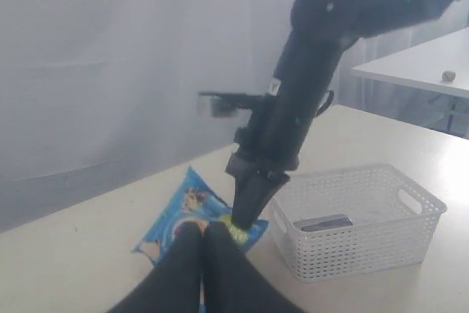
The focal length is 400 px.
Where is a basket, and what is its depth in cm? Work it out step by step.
Location: (388, 223)
Edges: (272, 233), (446, 208)
Apparent span = sqrt((446 - 272)**2 + (233 - 208)**2) = 176 px
True span ~ 22.2 cm
Depth = focal length * true span / apparent span = 400 * 22.2 / 176 = 50.5 cm
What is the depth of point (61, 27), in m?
0.883
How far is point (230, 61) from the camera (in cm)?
115.0
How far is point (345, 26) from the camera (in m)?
0.355
